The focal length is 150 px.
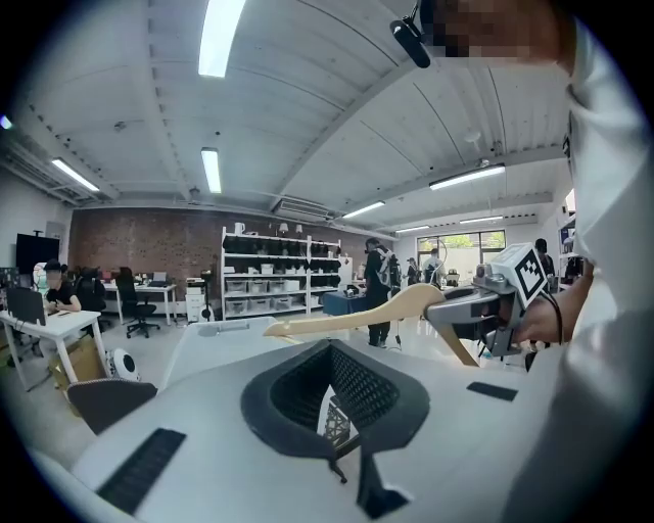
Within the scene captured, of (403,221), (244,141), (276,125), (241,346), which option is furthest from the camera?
(403,221)

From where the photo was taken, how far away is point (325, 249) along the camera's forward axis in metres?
4.174

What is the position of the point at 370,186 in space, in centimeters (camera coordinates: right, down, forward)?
(92.9, -159.5, 300.8)

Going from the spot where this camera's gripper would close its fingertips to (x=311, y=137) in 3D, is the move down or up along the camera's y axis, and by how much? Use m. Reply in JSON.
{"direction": "up", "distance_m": 1.693}

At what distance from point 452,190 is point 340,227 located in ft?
10.691

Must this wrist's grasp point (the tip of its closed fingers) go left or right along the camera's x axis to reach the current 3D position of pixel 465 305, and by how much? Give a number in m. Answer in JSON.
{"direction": "right", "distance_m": 0.162}

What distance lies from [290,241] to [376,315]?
3.627 meters

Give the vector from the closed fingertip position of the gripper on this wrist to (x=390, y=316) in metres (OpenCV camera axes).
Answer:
(0.083, 0.024, 0.092)

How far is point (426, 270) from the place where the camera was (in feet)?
10.134

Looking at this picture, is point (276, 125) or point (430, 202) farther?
point (430, 202)

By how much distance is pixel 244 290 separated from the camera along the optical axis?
10.189ft

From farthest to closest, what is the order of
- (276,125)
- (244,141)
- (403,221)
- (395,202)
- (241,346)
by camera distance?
(403,221)
(395,202)
(244,141)
(276,125)
(241,346)

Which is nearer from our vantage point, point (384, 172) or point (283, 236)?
point (384, 172)

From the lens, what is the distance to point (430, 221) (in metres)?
4.388

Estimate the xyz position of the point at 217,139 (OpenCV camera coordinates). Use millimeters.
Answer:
(-1477, -1657, 1492)

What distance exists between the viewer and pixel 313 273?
401.3cm

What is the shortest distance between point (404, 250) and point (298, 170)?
4.744 meters

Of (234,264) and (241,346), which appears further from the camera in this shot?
(234,264)

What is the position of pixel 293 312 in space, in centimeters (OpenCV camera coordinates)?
(-85.6, 132.7, 388.4)

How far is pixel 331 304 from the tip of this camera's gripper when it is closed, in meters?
2.364

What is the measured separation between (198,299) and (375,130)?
417.9 centimetres

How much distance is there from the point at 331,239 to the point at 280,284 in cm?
222.4

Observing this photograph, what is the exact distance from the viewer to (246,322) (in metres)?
0.741

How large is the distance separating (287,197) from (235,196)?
1389mm

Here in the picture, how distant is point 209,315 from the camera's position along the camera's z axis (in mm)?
2525

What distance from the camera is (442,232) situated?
15.475 feet

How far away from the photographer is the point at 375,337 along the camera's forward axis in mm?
1958
